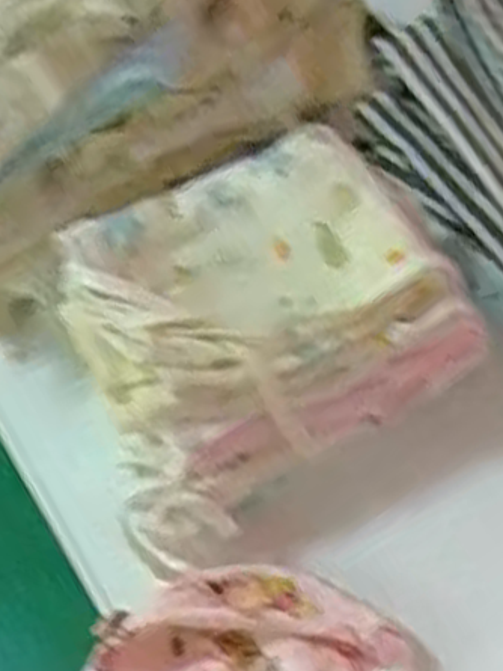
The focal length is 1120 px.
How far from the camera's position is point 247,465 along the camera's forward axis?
1.633ft

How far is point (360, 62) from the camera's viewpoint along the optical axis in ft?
2.00

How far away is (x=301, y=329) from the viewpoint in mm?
471

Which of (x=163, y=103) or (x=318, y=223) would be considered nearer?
(x=318, y=223)

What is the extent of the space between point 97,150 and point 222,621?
0.749 ft

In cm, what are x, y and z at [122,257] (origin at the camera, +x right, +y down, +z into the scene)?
(-5.5, -3.3, 49.2)

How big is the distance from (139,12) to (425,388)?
0.21 meters

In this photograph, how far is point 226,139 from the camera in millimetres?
586

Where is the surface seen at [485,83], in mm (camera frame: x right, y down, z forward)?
(117, -124, 572)

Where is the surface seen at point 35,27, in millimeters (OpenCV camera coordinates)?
(-95, -134, 513)

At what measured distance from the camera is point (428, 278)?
1.554 feet

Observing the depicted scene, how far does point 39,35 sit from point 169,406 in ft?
0.58

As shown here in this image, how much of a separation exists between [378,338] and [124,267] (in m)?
0.11

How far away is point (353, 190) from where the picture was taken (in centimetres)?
51.6

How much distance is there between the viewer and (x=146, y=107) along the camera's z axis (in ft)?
1.78

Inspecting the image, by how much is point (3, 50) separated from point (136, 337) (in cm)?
14.7

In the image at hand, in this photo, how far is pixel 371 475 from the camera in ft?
1.89

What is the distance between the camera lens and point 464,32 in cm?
58.3

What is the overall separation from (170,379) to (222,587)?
94mm
